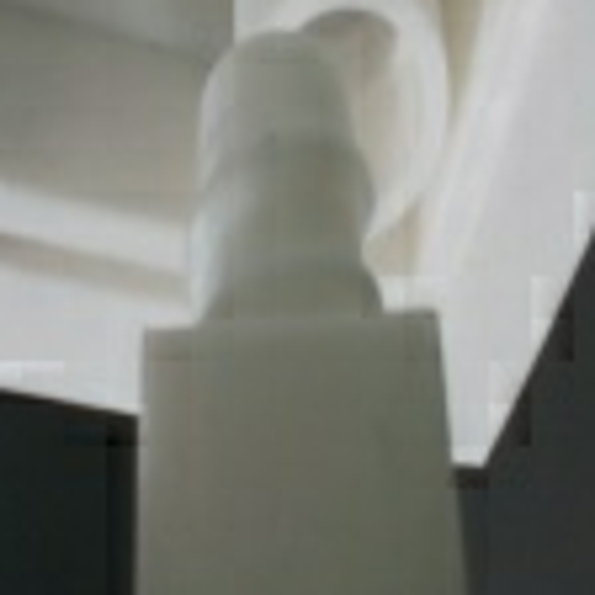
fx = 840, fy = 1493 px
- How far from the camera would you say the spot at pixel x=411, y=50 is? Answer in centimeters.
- approximately 12.8 centimeters
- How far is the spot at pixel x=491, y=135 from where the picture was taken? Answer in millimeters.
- approximately 135 millimeters
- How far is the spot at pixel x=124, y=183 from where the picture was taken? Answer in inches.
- approximately 5.6 inches
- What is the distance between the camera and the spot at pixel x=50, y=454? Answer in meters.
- approximately 0.213 meters
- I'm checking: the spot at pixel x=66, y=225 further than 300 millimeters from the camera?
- no
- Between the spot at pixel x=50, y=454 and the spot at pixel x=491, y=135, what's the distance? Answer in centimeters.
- approximately 12.8 centimeters
